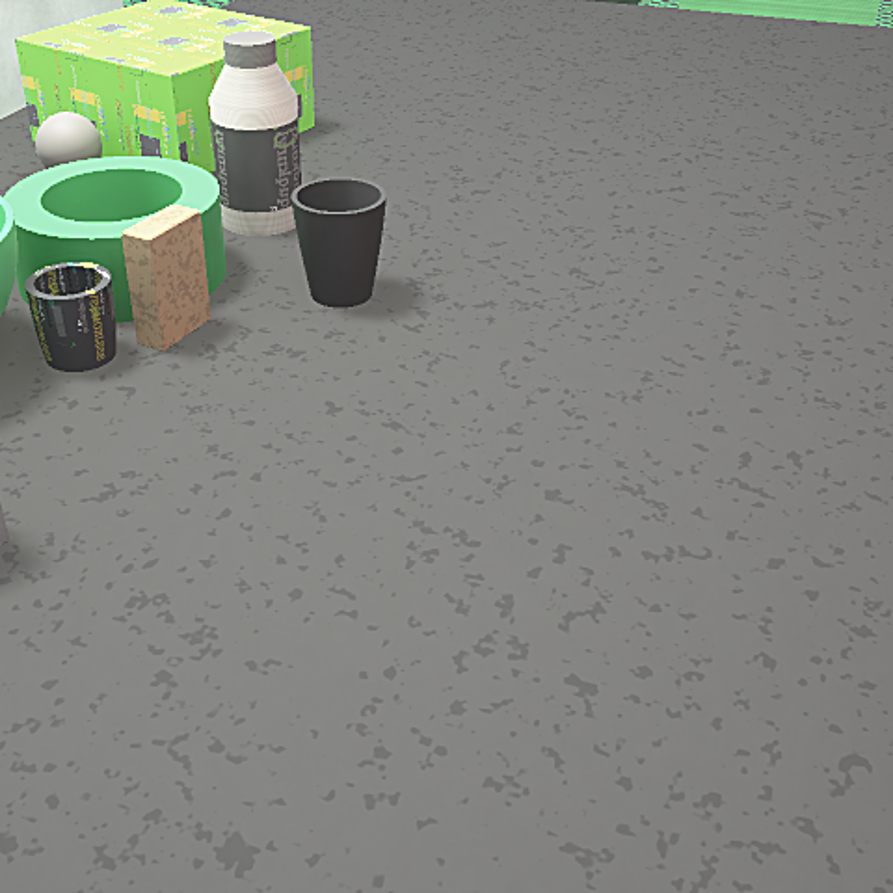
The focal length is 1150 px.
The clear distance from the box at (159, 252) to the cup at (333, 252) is 2 in.
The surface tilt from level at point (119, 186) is 90 deg.
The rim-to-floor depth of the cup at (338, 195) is 2 in.
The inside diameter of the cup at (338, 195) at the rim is 2 in.
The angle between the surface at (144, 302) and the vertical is 0 deg.
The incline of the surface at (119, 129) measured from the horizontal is 90 deg.
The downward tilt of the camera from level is 34 deg.
